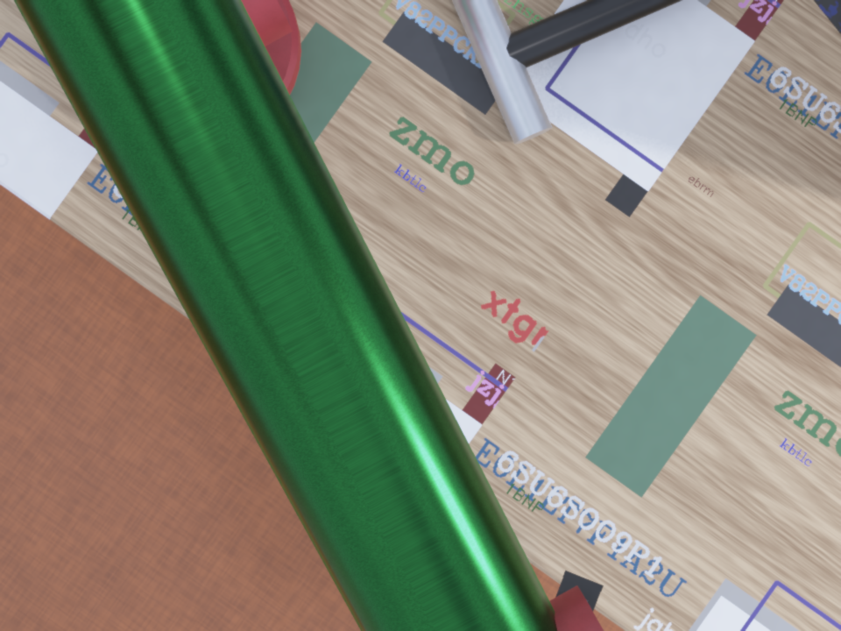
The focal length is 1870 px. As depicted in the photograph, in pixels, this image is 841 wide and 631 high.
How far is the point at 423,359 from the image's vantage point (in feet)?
2.52

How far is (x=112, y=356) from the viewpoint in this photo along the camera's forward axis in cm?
207.6

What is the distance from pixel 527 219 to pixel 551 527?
0.20 metres

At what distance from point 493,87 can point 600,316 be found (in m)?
0.17

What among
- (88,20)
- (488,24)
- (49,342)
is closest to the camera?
(88,20)

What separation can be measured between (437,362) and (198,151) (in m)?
0.54

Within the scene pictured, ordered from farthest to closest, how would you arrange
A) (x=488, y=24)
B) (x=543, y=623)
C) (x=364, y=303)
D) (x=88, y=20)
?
1. (x=488, y=24)
2. (x=543, y=623)
3. (x=364, y=303)
4. (x=88, y=20)

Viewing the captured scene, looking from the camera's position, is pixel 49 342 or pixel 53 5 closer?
pixel 53 5

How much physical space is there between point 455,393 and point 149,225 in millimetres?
528

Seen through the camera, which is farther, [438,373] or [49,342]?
[49,342]

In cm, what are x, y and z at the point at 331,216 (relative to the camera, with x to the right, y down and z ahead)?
(-3.5, -3.8, 73.1)

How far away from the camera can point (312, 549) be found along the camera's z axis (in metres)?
2.07

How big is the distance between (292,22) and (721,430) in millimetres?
385

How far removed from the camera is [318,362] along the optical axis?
0.73m

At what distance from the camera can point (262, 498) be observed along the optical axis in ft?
6.80

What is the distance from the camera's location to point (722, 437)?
1228mm

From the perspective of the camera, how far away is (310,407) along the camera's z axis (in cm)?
73.2

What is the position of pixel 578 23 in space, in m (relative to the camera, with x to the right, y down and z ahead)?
(0.102, -0.188, 1.208)

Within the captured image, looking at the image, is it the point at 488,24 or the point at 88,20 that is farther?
the point at 488,24

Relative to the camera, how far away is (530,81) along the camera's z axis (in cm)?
121.3

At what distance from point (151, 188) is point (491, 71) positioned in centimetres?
53.3

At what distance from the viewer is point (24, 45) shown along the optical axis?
4.051 feet

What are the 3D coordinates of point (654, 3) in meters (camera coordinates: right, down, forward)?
(0.152, -0.202, 1.212)
